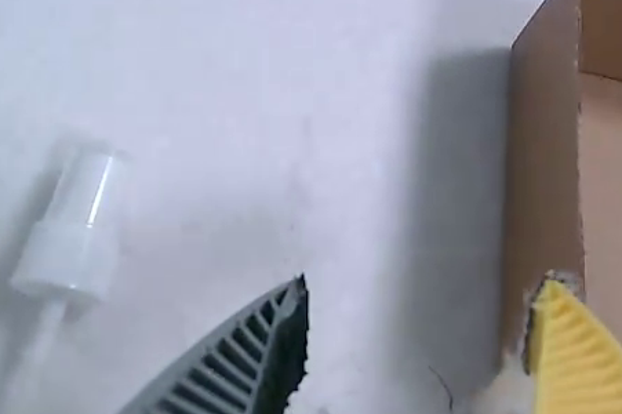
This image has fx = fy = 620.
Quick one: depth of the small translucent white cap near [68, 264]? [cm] ~17.0 centimetres.
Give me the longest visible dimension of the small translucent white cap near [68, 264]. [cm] ~4.7 centimetres.
